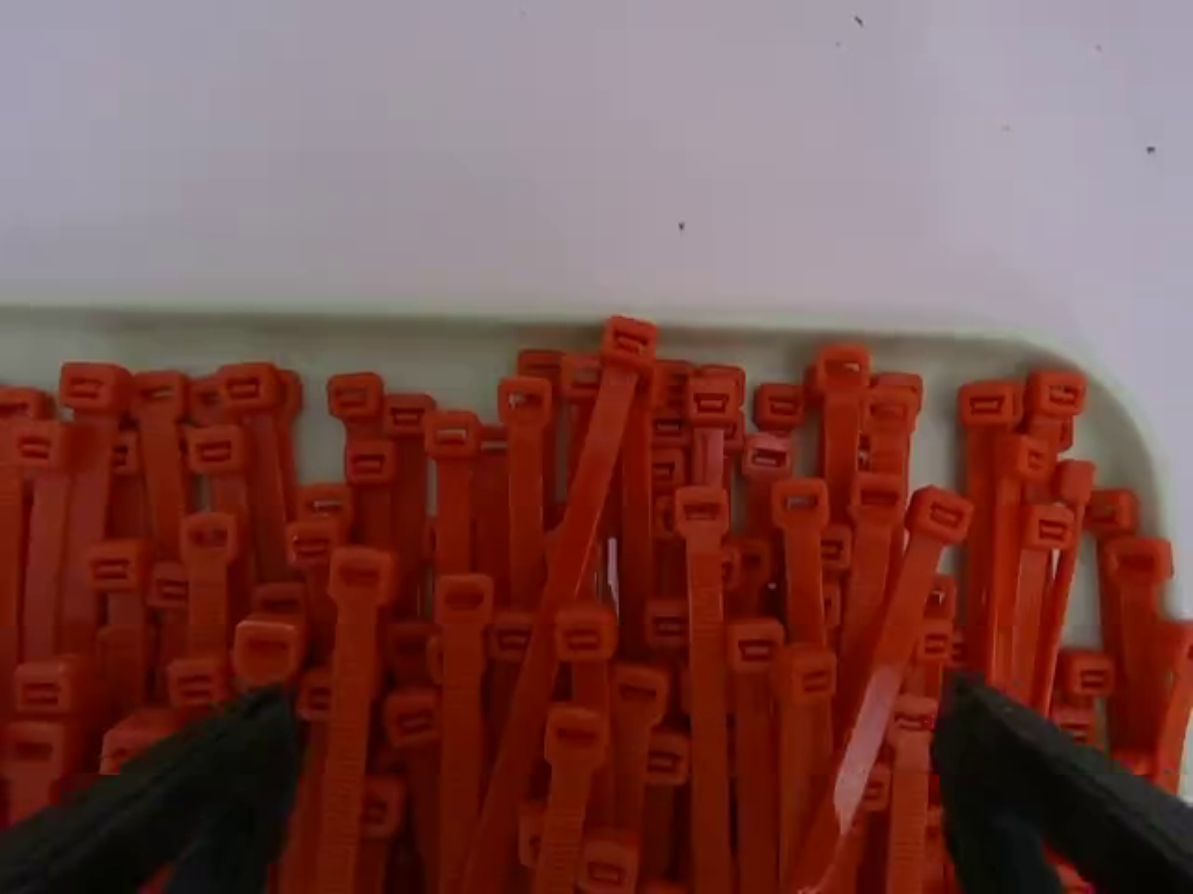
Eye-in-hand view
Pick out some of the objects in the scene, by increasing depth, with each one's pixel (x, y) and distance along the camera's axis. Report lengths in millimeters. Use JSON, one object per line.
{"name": "red cable tie", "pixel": [576, 740], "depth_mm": 110}
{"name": "red cable tie", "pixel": [362, 580], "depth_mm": 111}
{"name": "red cable tie", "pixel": [586, 632], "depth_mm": 113}
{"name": "red cable tie", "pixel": [754, 645], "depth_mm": 118}
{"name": "red cable tie", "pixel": [463, 604], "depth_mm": 119}
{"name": "red cable tie", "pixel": [45, 449], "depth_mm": 121}
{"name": "red cable tie", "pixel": [701, 520], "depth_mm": 122}
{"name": "red cable tie", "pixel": [629, 345], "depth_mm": 123}
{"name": "red cable tie", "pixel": [97, 393], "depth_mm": 124}
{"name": "red cable tie", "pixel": [800, 507], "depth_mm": 124}
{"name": "red cable tie", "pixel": [936, 518], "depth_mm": 125}
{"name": "red cable tie", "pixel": [452, 438], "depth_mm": 126}
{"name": "red cable tie", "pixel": [252, 393], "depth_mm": 128}
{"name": "red cable tie", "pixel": [159, 401], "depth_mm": 128}
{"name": "red cable tie", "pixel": [1018, 460], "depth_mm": 131}
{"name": "red cable tie", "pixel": [839, 375], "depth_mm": 133}
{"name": "red cable tie", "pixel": [405, 414], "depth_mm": 133}
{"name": "white plastic tray", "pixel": [461, 362], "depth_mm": 135}
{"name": "red cable tie", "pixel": [1072, 481], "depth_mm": 136}
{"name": "red cable tie", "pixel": [767, 459], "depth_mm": 138}

